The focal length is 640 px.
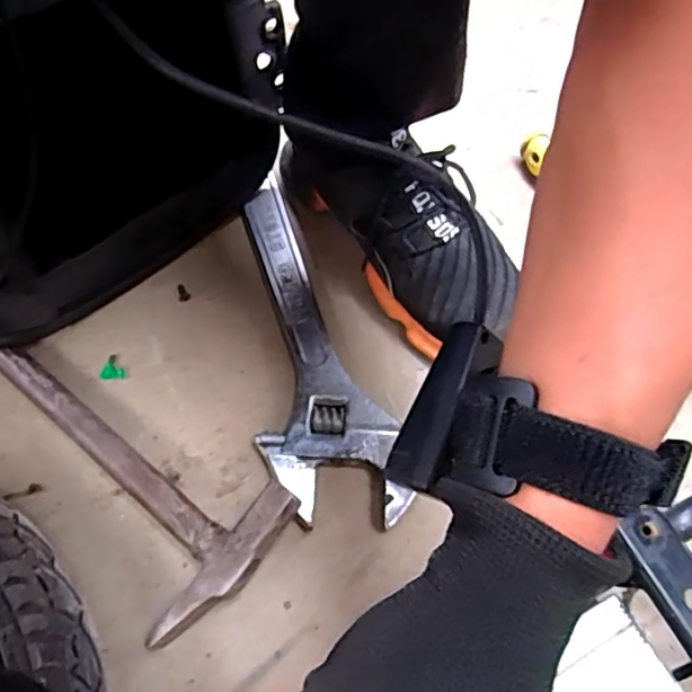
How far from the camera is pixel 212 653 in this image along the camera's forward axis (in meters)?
0.398

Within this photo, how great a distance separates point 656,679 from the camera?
285 millimetres

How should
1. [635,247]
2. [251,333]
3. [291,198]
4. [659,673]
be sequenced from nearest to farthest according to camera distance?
[635,247], [659,673], [251,333], [291,198]

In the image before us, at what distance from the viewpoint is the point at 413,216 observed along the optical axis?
1.521ft

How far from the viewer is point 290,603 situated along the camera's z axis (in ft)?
1.347

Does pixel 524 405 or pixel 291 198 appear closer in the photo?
pixel 524 405

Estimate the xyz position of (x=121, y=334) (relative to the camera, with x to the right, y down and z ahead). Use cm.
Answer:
(-17.6, -0.9, 50.0)

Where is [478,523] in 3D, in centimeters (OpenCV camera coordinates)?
(3.8, 5.1, 18.4)

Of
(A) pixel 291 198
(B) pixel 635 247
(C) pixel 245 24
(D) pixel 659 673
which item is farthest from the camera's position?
(A) pixel 291 198

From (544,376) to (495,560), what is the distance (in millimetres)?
55

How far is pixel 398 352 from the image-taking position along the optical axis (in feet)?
1.628

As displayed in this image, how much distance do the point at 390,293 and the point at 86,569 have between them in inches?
11.29

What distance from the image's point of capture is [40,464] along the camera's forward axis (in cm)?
45.3

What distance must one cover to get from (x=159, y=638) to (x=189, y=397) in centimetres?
16.8

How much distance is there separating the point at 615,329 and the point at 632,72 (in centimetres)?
7.0

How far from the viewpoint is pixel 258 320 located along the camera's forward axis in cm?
51.2

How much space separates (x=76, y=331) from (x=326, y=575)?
0.269 metres

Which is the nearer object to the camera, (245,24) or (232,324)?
(245,24)

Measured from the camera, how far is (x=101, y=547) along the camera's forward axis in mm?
432

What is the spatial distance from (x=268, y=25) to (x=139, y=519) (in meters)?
0.360

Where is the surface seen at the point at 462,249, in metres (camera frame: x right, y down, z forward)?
(0.085, -0.070, 0.463)

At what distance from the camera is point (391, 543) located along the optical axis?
42.6 cm

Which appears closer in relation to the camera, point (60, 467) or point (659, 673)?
point (659, 673)
